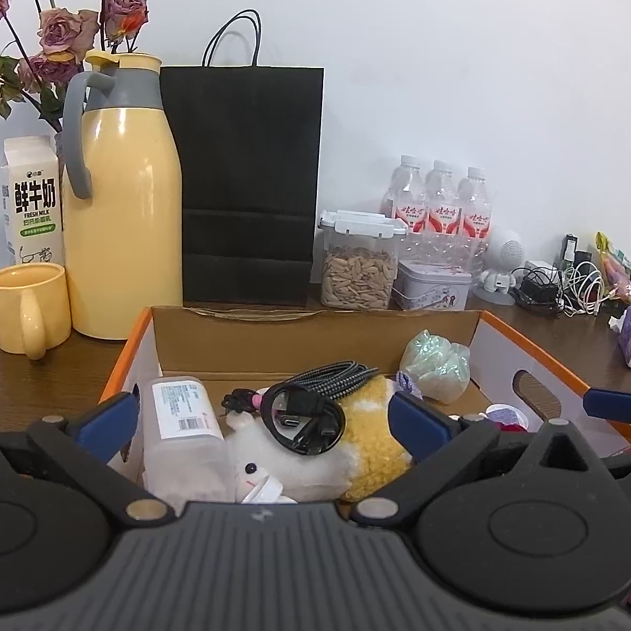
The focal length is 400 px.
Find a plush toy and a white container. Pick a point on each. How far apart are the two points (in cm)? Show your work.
Plush toy: at (367, 458), depth ≈ 19.6 cm
White container: at (361, 241), depth ≈ 50.8 cm
Gap across the image ≈ 17.7 cm
Depth gap = 50.8 - 19.6 = 31.2 cm
Total distance = sqrt(gap across the image^2 + depth gap^2) = sqrt(17.7^2 + 31.2^2) = 35.9 cm
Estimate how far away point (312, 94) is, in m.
0.455
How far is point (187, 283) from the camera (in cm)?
54.1
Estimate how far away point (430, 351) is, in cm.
31.4
